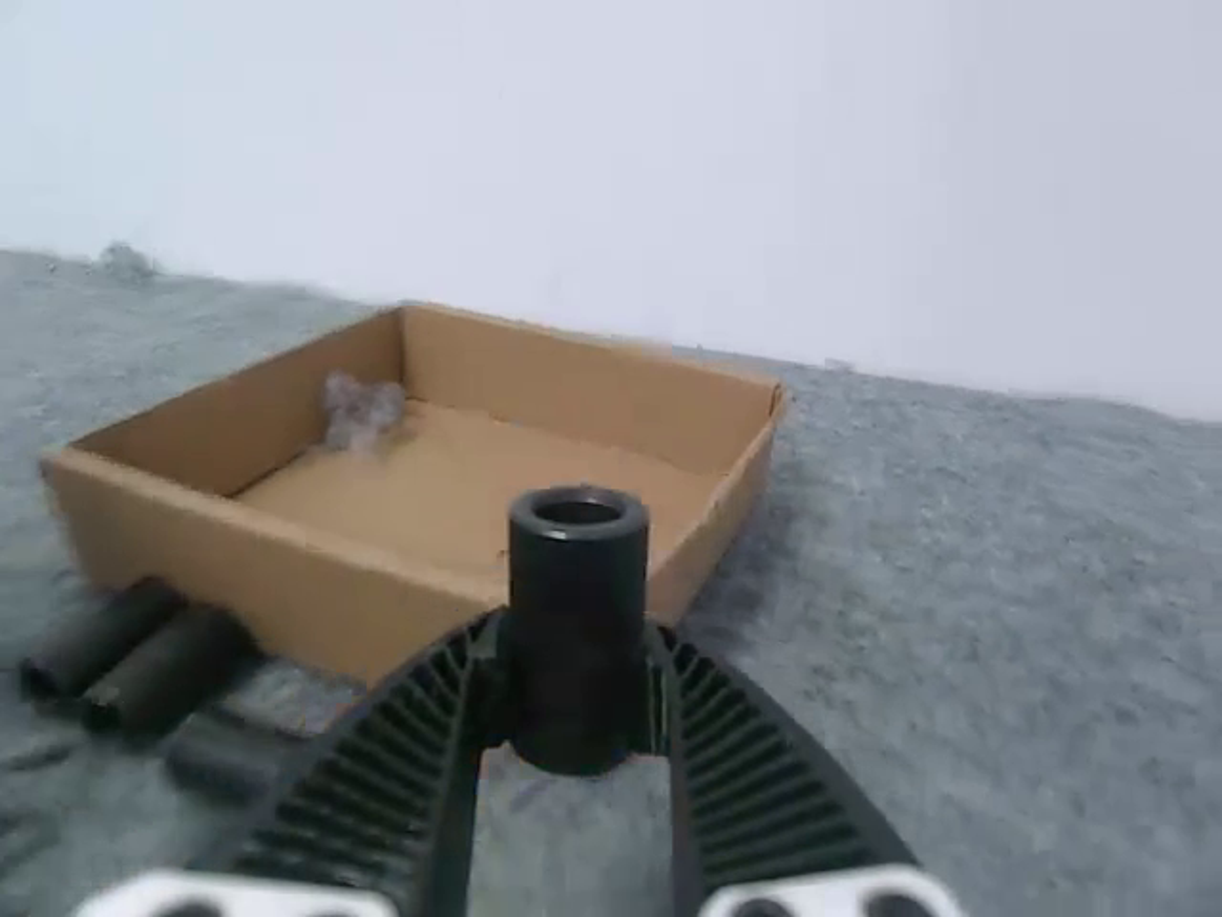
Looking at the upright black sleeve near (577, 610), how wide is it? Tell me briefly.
Roughly 20 millimetres.

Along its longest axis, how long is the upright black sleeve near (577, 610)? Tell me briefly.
About 39 millimetres, I think.

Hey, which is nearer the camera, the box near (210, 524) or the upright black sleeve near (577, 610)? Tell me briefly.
The upright black sleeve, by the look of it.

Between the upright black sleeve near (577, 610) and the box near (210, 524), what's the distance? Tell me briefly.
roughly 124 millimetres

